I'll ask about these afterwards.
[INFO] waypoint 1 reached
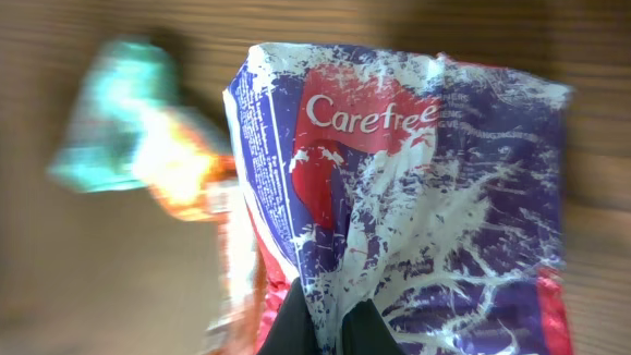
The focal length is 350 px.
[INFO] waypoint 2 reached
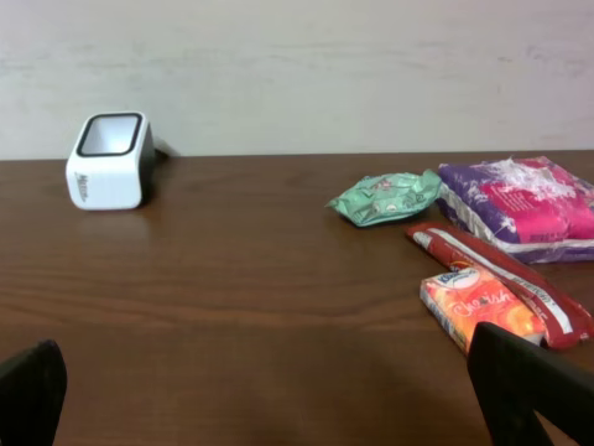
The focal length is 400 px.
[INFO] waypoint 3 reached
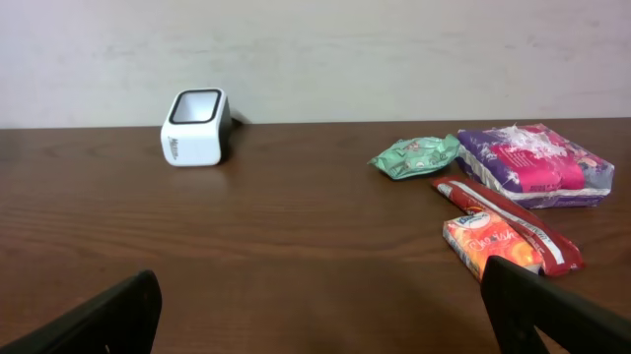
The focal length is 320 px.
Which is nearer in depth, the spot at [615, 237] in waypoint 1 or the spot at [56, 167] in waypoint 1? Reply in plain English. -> I'd say the spot at [615, 237] in waypoint 1.
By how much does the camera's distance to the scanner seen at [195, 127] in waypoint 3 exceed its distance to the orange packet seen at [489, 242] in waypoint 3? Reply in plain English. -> 16.5 centimeters farther.
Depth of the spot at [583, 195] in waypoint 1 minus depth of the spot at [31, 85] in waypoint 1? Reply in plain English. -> My estimate is -14.9 centimeters.
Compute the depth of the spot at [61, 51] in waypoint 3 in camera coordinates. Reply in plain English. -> Around 56.5 centimeters.
